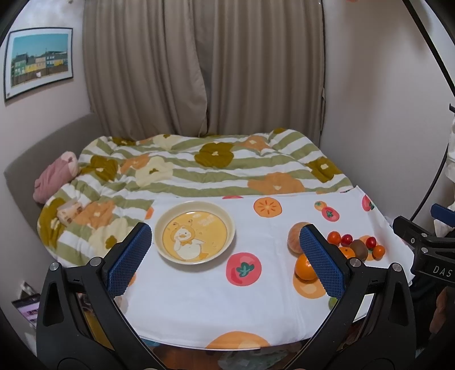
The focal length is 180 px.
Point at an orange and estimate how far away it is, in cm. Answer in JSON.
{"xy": [266, 207], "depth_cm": 49.3}
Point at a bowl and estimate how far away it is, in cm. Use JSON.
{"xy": [196, 230], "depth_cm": 42.2}
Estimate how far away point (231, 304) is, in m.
0.264
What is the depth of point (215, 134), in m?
1.455
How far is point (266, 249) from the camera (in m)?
0.373
